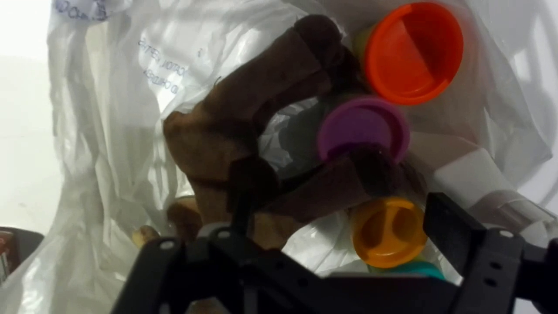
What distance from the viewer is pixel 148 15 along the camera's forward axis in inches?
7.27

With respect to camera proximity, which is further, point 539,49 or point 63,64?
point 539,49

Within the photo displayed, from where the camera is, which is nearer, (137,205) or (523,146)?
(523,146)

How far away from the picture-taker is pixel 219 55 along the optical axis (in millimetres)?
200

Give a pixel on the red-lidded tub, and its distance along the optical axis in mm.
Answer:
(414, 52), 170 mm

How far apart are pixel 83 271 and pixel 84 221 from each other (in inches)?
1.15

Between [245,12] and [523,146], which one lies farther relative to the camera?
[245,12]

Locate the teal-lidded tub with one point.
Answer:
(418, 269)

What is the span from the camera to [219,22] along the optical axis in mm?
193

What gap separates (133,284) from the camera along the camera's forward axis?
0.294 feet

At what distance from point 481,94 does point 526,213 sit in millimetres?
65

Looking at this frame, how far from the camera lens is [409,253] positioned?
0.211 m

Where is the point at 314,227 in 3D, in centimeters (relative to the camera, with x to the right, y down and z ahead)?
(2.7, 5.6, 25.9)

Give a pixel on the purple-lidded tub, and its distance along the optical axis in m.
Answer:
(364, 122), 0.181 m

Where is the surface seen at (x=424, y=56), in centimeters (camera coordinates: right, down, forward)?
(7.7, -5.5, 17.2)

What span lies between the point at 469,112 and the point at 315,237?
0.144 meters

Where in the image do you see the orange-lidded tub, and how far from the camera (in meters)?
[387,233], 0.211 meters

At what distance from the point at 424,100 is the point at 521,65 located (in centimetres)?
11.4

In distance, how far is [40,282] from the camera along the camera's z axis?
14.6 cm

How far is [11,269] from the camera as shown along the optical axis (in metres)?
0.236

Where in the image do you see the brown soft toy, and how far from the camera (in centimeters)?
(205,144), 18.4 centimeters

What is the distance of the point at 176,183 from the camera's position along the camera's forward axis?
0.225m
